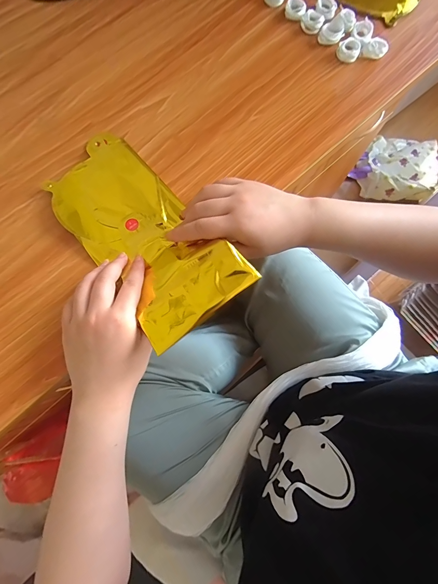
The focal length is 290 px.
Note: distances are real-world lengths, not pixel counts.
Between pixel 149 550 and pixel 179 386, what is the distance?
0.304m

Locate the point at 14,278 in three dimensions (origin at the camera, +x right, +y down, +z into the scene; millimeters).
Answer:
(-235, -15, 336)

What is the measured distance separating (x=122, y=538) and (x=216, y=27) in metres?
0.644

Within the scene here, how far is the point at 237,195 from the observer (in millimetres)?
304

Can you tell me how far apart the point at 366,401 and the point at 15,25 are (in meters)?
0.661

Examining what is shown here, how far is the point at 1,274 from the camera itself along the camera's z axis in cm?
33.7

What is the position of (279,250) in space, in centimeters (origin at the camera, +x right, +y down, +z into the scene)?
(6.7, -4.6, 32.3)

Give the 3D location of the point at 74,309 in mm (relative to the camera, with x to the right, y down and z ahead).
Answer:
(-143, 17, 289)

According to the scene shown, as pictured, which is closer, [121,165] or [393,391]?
[393,391]

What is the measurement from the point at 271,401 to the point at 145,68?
0.520m

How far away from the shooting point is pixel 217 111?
0.375m

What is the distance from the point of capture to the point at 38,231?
34.9 centimetres

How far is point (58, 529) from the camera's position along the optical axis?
27.1 centimetres

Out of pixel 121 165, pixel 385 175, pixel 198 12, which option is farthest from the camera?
pixel 385 175

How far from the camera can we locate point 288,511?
275 millimetres

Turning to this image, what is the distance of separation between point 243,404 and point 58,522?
315 mm

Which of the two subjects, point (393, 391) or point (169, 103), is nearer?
point (393, 391)

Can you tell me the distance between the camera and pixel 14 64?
39.2cm

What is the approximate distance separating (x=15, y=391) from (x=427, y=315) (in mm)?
661

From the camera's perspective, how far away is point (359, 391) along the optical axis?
1.154 ft

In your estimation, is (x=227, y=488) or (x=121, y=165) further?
(x=227, y=488)

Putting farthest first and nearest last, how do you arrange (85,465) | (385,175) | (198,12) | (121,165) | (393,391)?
1. (385,175)
2. (198,12)
3. (121,165)
4. (393,391)
5. (85,465)

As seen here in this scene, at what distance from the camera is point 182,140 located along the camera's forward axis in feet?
1.206
